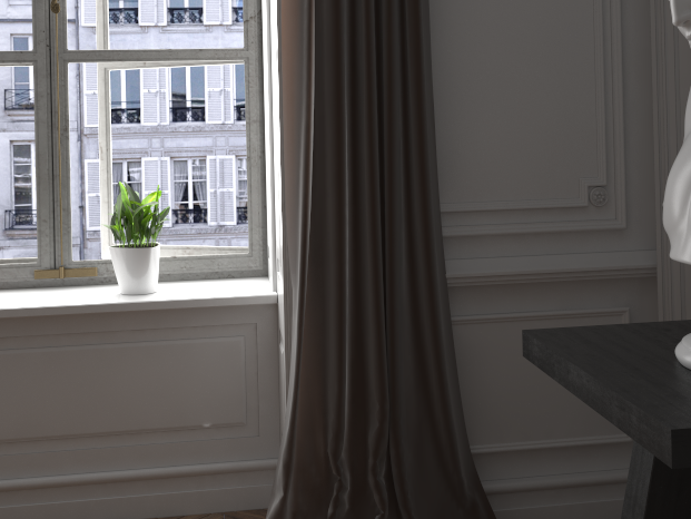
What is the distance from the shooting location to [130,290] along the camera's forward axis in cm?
326

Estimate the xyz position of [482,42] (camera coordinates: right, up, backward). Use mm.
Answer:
(409, 643, -2876)

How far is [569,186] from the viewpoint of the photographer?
2.97 m

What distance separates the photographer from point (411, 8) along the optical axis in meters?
2.70

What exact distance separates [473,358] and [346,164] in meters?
0.72

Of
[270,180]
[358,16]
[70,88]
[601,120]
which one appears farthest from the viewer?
[70,88]

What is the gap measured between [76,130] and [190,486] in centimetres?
348

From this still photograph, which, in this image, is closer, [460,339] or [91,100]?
[460,339]

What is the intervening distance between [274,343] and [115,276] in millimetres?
651

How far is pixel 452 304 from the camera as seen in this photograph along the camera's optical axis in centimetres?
297

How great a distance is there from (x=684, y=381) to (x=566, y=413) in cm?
127

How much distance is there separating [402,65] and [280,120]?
1.27 feet

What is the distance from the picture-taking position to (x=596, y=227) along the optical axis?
2.98 meters

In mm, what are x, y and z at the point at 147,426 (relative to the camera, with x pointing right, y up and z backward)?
(-626, -519, -3252)

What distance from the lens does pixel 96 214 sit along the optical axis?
627cm

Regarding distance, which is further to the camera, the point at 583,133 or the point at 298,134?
the point at 583,133

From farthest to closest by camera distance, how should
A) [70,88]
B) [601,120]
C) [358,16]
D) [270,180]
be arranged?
[70,88]
[270,180]
[601,120]
[358,16]

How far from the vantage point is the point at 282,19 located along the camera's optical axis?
106 inches

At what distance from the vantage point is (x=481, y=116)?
290cm

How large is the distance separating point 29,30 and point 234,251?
3.11 meters

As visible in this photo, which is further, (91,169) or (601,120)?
(91,169)

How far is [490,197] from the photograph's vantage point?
2940 mm

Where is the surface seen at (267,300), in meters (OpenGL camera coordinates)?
(-0.25, -0.13, -3.19)
